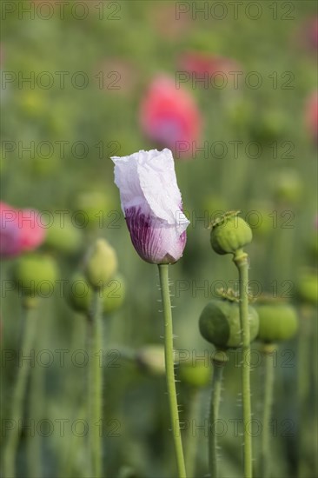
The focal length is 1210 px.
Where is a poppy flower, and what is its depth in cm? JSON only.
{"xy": [152, 204], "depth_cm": 62.6}
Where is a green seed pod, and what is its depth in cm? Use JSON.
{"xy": [225, 323], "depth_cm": 67.7}
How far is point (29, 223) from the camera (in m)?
0.875
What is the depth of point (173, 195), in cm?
63.0
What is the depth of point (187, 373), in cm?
85.4
